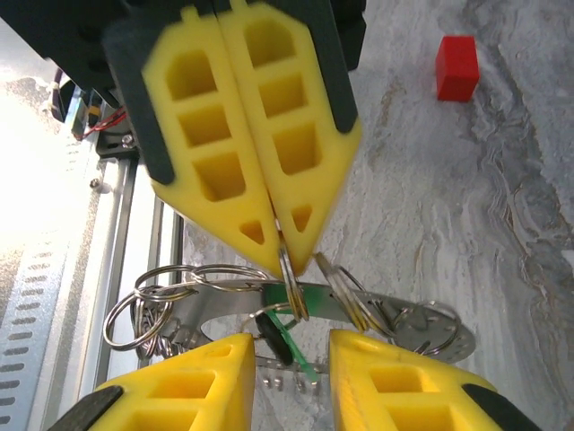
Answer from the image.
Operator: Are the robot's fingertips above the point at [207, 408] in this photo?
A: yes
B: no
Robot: A
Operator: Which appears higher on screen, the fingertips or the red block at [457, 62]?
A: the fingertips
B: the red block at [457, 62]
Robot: B
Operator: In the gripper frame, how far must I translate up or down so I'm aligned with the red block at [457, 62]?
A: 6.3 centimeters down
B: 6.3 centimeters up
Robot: B
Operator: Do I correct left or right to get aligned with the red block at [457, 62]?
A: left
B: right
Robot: B
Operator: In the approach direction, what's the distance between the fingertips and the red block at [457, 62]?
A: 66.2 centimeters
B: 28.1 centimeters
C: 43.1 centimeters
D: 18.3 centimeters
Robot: B
